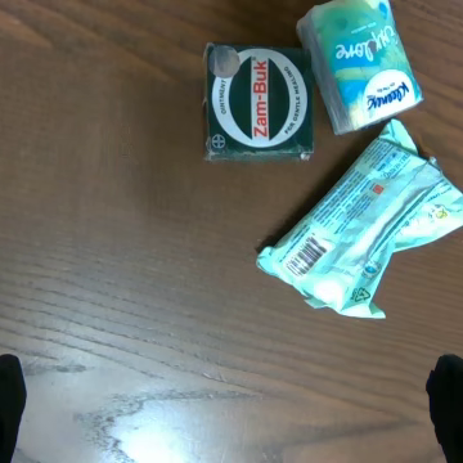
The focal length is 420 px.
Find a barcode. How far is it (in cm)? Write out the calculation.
Position in the image: (311, 252)
Edges: (291, 272), (318, 243)
Size in pixels = √((318 − 291)² + (272 − 243)²) = 40 px
Physical size ≈ 2.3 cm
Distance = focal length × physical size ÷ size in pixels = 420 × 2.3 ÷ 40 = 24.1 cm
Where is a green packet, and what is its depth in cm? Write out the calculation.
Position in the image: (394, 206)
Edges: (307, 300), (438, 167)
Size in pixels = √((438 − 307)² + (300 − 167)²) = 187 px
Physical size ≈ 10.8 cm
Distance = focal length × physical size ÷ size in pixels = 420 × 10.8 ÷ 187 = 24.3 cm
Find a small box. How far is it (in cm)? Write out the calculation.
Position in the image: (260, 76)
Edges: (259, 46), (259, 160)
Size in pixels = 160 − 46 = 114 px
Physical size ≈ 6.4 cm
Distance = focal length × physical size ÷ size in pixels = 420 × 6.4 ÷ 114 = 23.6 cm
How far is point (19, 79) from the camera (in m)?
0.243
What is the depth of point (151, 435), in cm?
26.0
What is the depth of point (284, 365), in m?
0.271
